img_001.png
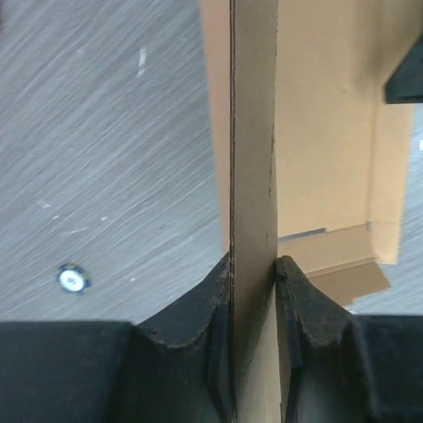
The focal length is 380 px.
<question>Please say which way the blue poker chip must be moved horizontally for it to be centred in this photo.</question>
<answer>right</answer>
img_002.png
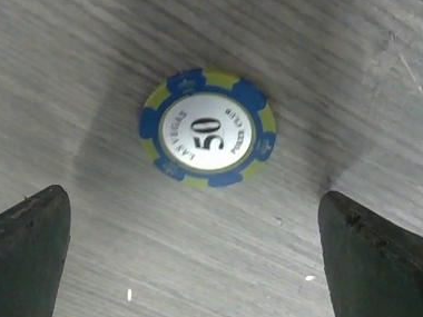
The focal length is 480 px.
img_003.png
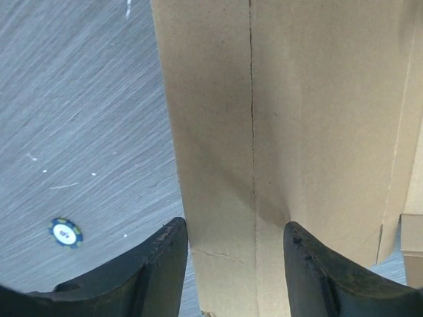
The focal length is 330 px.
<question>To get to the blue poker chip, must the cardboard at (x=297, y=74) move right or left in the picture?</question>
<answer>left</answer>
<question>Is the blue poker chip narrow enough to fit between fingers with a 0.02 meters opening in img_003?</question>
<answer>No</answer>
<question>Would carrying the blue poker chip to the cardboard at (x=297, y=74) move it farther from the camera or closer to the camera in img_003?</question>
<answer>closer</answer>
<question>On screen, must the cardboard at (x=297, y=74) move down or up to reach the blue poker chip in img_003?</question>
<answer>down</answer>
